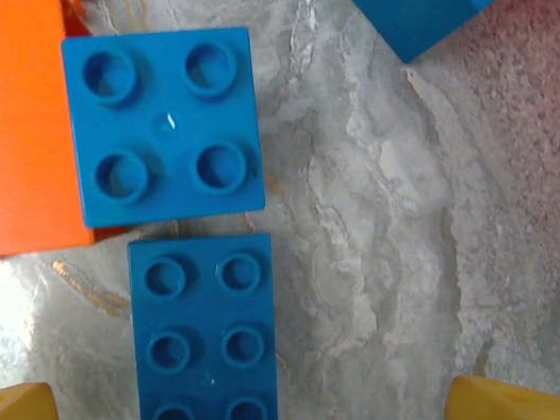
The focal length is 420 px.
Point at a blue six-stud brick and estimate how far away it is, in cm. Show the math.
Location: (203, 340)
Endpoints: (135, 344), (275, 335)
Size in pixels = √((275 - 135)² + (344 - 335)²) = 140 px
True size ≈ 3.1 cm
Depth = focal length × true size / size in pixels = 420 × 3.1 / 140 = 9.3 cm
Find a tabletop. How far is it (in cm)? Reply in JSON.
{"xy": [384, 263], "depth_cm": 11.6}
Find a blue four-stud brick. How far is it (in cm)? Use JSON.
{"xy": [164, 125], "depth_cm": 7.0}
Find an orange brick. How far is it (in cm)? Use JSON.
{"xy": [12, 114], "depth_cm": 7.4}
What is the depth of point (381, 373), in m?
0.119
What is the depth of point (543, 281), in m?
0.121
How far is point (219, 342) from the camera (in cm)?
9.1
